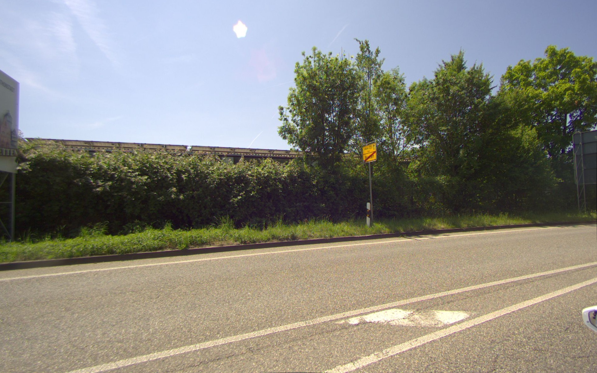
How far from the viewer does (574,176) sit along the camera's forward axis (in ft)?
72.3

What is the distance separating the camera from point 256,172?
37.0 ft

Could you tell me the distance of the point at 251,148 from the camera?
26.0m

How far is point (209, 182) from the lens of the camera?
398 inches

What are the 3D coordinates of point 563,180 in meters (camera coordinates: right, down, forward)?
(19.48, -0.61, 22.67)

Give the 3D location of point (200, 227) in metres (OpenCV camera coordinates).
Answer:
(-3.08, 1.16, 9.43)

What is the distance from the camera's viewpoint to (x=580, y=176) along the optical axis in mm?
21714

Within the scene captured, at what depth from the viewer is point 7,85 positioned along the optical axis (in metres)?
7.74

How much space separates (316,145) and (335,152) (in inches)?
113

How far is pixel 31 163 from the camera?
8.32 meters

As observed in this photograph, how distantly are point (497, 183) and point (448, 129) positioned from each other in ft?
17.4

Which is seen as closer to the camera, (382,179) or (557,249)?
(557,249)

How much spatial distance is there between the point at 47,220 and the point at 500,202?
23684 millimetres

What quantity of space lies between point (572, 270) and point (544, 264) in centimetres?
52

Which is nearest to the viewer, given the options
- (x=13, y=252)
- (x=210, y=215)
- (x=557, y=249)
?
(x=13, y=252)

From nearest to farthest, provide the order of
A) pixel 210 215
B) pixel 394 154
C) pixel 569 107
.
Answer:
1. pixel 210 215
2. pixel 394 154
3. pixel 569 107

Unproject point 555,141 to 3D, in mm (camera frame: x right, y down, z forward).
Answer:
(19729, -3490, 23719)

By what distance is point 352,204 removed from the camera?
13.5m

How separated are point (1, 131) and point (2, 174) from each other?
1.21 meters

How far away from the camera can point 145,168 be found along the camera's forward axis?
958cm

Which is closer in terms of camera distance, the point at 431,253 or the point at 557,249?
the point at 431,253

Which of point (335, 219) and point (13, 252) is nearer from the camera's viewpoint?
point (13, 252)

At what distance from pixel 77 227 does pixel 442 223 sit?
1216cm
